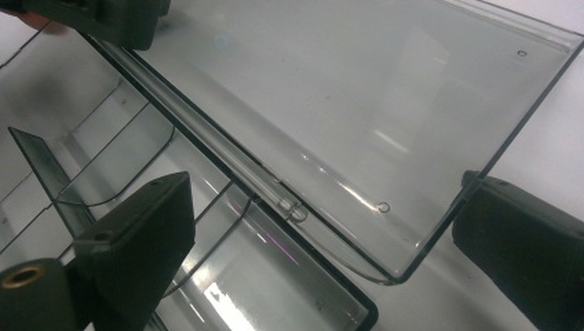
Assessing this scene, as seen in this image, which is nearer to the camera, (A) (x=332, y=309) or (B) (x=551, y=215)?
(B) (x=551, y=215)

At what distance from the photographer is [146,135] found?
0.456 ft

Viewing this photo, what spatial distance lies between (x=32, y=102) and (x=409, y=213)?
23.8 centimetres

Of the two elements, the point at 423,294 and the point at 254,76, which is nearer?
the point at 423,294

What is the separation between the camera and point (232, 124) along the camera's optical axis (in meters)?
0.146

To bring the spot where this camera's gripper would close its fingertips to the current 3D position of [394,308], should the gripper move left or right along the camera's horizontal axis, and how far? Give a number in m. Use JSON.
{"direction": "right", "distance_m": 0.027}

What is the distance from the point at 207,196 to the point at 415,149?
91 millimetres

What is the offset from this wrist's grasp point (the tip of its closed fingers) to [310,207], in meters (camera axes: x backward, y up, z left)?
(-0.009, -0.010, 0.001)

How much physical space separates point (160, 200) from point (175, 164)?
80 mm

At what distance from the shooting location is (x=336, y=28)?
153 mm

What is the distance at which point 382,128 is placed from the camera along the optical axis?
0.415ft

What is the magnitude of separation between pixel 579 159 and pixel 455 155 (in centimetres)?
3.9

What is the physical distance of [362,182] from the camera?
0.396ft

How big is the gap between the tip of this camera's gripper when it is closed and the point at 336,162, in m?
0.019

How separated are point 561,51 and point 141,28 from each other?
0.166m

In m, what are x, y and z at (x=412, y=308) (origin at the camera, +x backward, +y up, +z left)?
(-0.102, -0.049, -0.041)

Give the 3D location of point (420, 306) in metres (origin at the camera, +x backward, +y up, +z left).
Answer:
(-0.101, -0.048, -0.044)

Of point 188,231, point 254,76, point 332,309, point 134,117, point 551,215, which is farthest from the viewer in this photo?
point 254,76

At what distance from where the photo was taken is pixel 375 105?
13.1 centimetres

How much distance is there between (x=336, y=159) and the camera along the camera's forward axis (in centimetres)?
12.7

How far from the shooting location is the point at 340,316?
10.5cm

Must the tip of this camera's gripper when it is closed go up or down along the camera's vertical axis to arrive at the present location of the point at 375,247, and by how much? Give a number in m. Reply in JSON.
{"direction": "down", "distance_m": 0.024}

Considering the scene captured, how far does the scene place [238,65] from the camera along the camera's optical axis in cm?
16.0

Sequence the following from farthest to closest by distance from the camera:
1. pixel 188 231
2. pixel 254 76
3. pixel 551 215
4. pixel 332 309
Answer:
pixel 254 76 > pixel 332 309 > pixel 188 231 > pixel 551 215

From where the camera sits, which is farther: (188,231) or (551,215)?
(188,231)

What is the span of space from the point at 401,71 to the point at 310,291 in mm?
102

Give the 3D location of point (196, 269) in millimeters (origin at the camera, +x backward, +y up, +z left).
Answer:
(-123, -43, 39)
